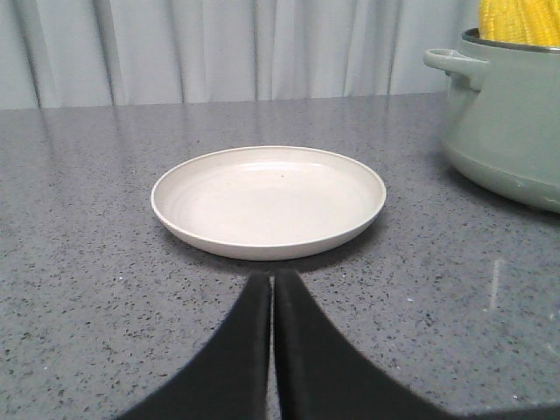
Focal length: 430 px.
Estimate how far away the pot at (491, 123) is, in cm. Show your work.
Real size ≈ 12.3 cm
Endpoints: (491, 41), (491, 190)
Size in pixels = 190 − 41 = 149 px
Distance = focal length × real size ÷ size in pixels = 430 × 12.3 ÷ 149 = 35.5 cm
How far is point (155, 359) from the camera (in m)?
0.235
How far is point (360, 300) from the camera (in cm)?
27.3
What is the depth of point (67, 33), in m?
0.702
